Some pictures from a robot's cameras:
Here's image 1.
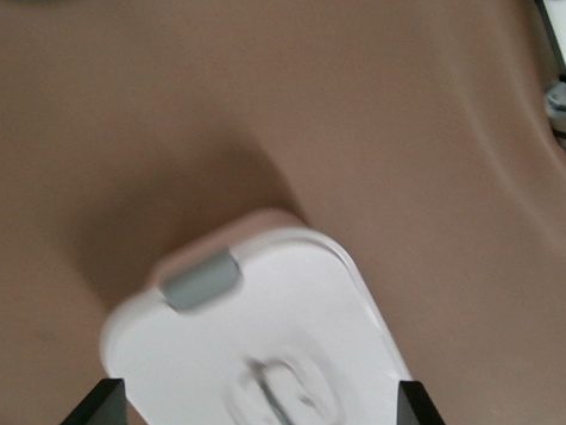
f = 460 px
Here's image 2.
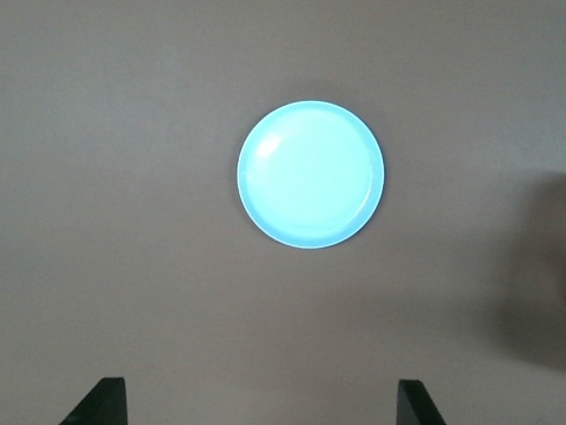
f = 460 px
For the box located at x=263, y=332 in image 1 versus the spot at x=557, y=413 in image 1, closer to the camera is the box located at x=263, y=332 in image 1.
